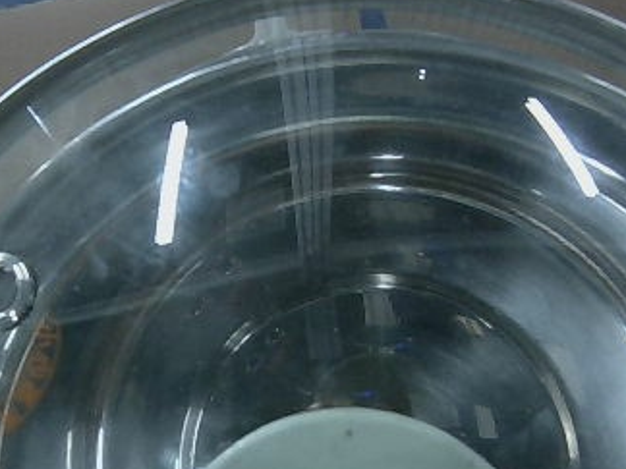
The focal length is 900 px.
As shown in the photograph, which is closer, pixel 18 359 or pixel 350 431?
pixel 350 431

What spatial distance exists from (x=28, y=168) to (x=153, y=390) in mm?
77

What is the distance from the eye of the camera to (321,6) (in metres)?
0.212

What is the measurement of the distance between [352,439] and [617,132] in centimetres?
9.6

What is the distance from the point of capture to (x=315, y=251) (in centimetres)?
25.0

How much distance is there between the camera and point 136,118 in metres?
0.217

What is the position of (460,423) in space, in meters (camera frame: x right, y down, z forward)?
(0.045, 0.058, 0.274)

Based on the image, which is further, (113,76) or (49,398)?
(49,398)

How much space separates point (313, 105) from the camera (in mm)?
221

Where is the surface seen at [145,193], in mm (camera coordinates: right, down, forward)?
(-42, -10, 226)

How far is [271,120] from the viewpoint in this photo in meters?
0.223

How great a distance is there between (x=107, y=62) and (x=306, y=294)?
3.49 inches

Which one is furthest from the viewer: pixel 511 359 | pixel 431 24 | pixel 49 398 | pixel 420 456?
pixel 511 359

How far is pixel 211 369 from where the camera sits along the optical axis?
0.263 m

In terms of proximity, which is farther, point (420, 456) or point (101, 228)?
point (101, 228)

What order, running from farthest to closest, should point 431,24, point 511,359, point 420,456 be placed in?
1. point 511,359
2. point 431,24
3. point 420,456

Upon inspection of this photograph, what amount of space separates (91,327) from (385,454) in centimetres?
10.6

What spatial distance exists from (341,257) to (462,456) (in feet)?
0.317

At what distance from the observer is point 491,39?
0.681 ft

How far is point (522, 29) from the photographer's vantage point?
206 mm

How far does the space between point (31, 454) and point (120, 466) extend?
0.090 ft

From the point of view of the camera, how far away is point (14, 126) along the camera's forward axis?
0.209 m

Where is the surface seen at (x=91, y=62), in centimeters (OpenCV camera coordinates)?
(-5.1, -4.0, 21.1)
